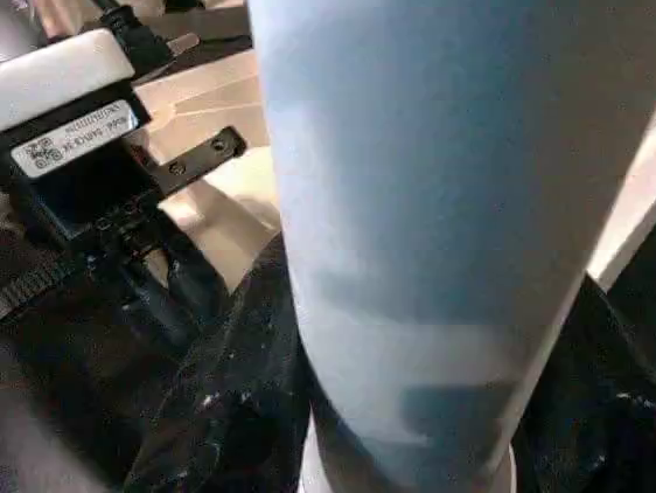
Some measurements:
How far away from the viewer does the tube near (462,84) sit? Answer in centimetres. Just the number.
4
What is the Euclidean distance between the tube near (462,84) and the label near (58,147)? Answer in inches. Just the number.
7
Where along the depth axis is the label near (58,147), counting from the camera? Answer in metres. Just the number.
0.17
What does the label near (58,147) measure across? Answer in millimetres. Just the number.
12
